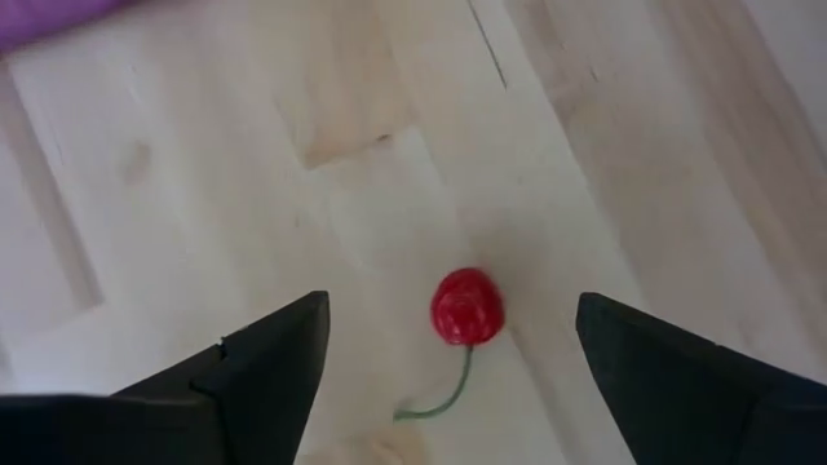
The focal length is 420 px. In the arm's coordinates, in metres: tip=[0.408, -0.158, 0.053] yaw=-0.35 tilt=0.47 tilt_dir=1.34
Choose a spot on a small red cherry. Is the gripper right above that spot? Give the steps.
Small red cherry: at (465, 308)
Going straight down, the gripper lands at: (453, 305)
Offset right in the picture ≈ 0.004 m
Offset up in the picture ≈ -0.001 m
Picture right, in the arm's axes = (cos(yaw), sin(yaw)) = (cos(-0.35), sin(-0.35)) = (0.939, -0.343)
Picture up, in the arm's axes = (-sin(yaw), cos(yaw)) = (0.343, 0.939)
Move = offset right × picture right + offset up × picture up = 0.004 × (0.939, -0.343) + (-0.001) × (0.343, 0.939) = (0.003, -0.002) m
Goal = tip + move = (0.408, -0.158) + (0.003, -0.002) = (0.411, -0.160) m
Length of the move = √(0.003² + (-0.002)²) = 0.004 m
Lined up (within 0.02 m)? 0.004 < 0.02, so yes
